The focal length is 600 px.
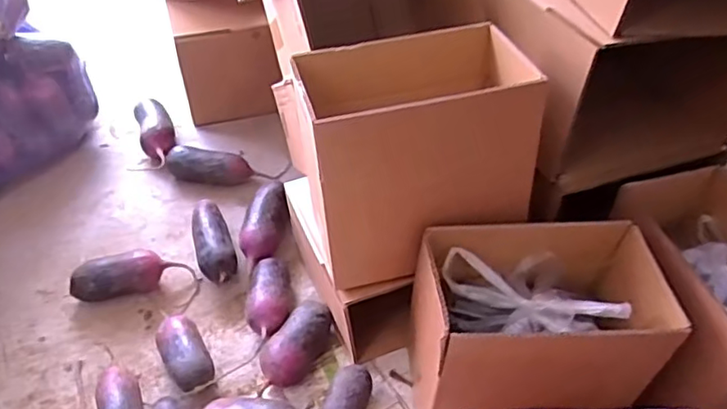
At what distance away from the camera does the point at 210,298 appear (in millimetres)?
938

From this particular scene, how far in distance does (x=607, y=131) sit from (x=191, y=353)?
820 mm

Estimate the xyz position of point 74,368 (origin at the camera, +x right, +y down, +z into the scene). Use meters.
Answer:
(-0.411, 0.233, 0.850)

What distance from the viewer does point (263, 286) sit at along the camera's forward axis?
880mm

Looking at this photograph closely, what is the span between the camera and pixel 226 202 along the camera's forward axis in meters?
1.064

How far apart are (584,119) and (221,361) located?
782 millimetres

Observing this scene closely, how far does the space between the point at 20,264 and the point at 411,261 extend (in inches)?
25.04

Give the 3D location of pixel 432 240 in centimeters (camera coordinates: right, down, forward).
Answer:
(8.1, 4.1, 69.8)

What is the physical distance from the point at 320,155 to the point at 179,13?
74.6 cm

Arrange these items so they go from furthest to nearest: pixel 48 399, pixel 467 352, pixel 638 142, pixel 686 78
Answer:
pixel 638 142 > pixel 686 78 > pixel 48 399 > pixel 467 352

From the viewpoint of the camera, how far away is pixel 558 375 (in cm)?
64.4

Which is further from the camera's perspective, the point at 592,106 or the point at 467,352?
the point at 592,106

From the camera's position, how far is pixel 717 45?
0.928m

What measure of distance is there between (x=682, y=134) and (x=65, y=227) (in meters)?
1.064

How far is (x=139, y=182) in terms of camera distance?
1.101m

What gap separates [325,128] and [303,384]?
0.391 m

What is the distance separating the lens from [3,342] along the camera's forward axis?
2.825 ft

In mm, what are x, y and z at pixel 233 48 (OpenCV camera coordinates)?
(-246, -296, 1138)

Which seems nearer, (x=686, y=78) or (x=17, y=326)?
(x=17, y=326)

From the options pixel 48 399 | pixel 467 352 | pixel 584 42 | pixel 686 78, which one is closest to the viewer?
pixel 467 352

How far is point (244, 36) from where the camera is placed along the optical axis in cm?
112.8

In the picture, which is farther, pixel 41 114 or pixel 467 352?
pixel 41 114

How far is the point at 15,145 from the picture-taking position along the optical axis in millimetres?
1025
